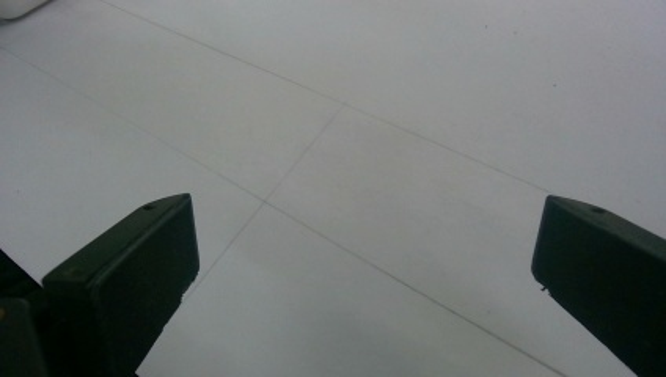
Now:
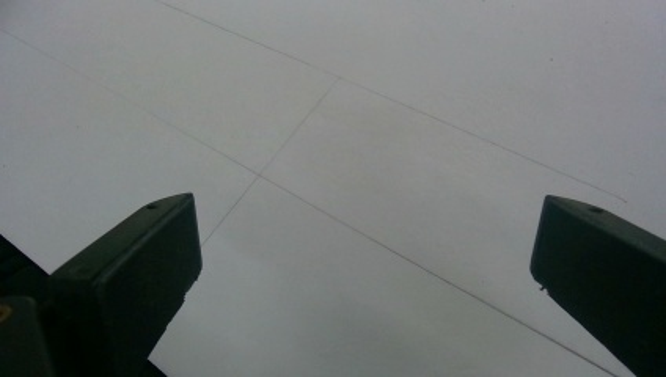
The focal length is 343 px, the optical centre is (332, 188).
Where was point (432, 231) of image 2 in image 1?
[437, 259]
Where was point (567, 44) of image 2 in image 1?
[570, 70]
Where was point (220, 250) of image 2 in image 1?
[225, 277]
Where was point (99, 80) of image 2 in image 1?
[112, 107]
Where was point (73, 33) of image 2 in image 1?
[89, 62]
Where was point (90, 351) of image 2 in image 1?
on the gripper
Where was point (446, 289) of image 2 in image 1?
[452, 319]
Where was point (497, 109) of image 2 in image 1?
[500, 135]
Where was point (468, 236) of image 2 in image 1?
[474, 264]
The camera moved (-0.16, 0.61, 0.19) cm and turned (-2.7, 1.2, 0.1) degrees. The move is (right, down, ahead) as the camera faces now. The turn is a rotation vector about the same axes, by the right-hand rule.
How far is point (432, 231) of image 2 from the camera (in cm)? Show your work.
Match in image 1: (437, 259)
Lens distortion: small
With the camera's turn undone = (437, 259) rotated by (2.7, -1.2, -0.1) degrees = (428, 242)
Parallax in y = 242 - 231 = 11 px
Pixels from centre = 242 - 188 = 54 px
Depth = (focal length * move down - pixels from centre * move ahead) / parallax = (343 * 0.61 - 54 * 0.19) / 11 = (209.23 - 10.26) / 11 = 198.97 / 11 = 18.1 cm
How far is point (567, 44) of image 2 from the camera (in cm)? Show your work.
Match in image 1: (570, 70)
Lens distortion: small
With the camera's turn undone = (570, 70) rotated by (2.7, -1.2, -0.1) degrees = (563, 53)
Parallax in y = 53 - 44 = 9 px, too small to triangulate
Depth by eye ≈ 24.7 cm
